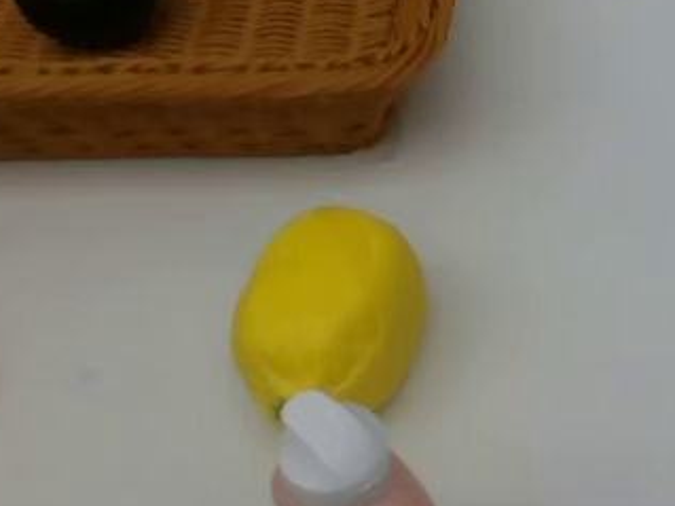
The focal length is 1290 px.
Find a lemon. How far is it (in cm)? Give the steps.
Pixel: (329, 318)
Edges: (235, 315), (424, 315)
Size in pixels = 424 - 235 = 189 px
True size ≈ 6.6 cm
Depth = focal length · true size / size in pixels = 1290 · 6.6 / 189 = 45.0 cm
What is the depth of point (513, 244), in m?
0.525
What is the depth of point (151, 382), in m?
0.483
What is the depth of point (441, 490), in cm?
44.9
